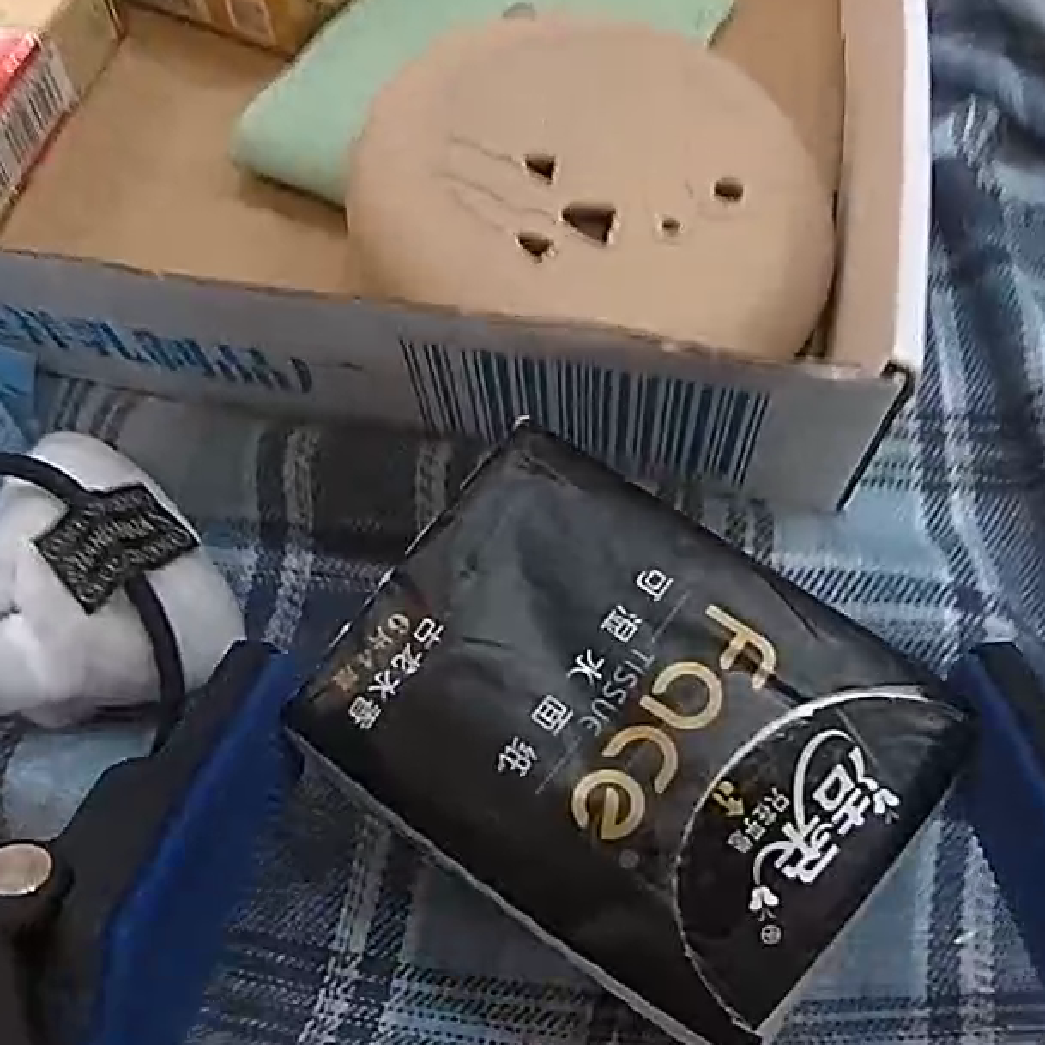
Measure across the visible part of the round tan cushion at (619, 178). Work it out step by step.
Actual size: about 7.8 cm
Endpoints: (360, 137), (833, 212)
Apparent size = sqrt((833 - 360)^2 + (212 - 137)^2) = 479 px
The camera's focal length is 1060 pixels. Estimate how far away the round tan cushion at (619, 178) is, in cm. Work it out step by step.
Depth = focal length * actual size / apparent size = 1060 * 7.8 / 479 = 17.3 cm
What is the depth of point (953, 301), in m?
0.181
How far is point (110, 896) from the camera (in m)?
0.068
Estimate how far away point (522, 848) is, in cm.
9.5
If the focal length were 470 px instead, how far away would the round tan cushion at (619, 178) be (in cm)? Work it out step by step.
Depth = focal length * actual size / apparent size = 470 * 7.8 / 479 = 7.7 cm
